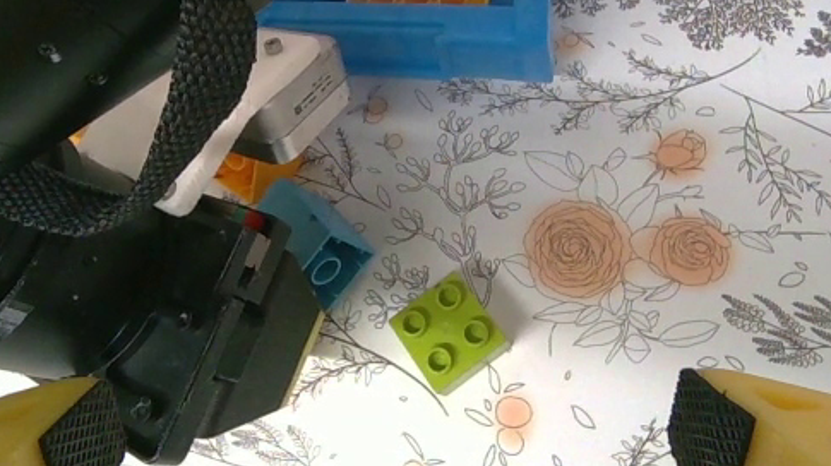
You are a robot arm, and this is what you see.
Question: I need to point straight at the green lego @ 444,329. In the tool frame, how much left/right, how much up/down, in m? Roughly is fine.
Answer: right by 0.02 m, down by 0.09 m

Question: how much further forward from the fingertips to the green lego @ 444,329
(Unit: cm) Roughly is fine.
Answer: 12 cm

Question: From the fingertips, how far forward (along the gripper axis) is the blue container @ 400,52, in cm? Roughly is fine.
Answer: 19 cm

